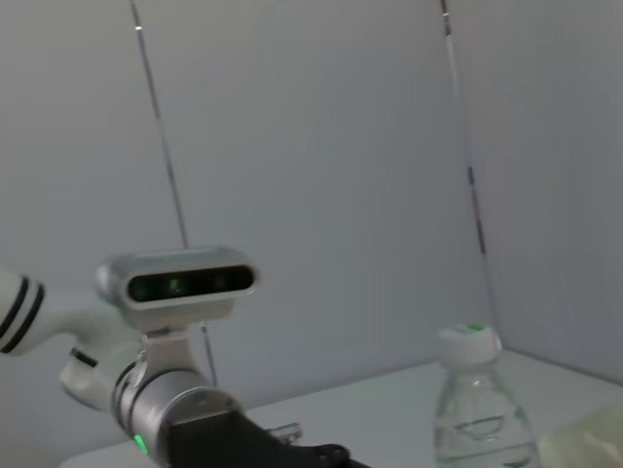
Q: From the viewpoint of this shot, is the fruit plate @ [587, 454] under 0.36 meters away? Yes or no?
A: no
Q: From the viewpoint of this shot, is the upright bottle @ [486, 454] under 0.8 meters away? Yes or no?
A: yes
Q: From the viewpoint of this shot, is point [252, 191] under 0.4 meters away? Yes or no?
A: no
Q: From the viewpoint of this shot, is point [432, 230] under 0.6 meters away? Yes or no?
A: no
Q: From the viewpoint of this shot, is point [416, 204] under 2 meters away? Yes or no?
A: yes
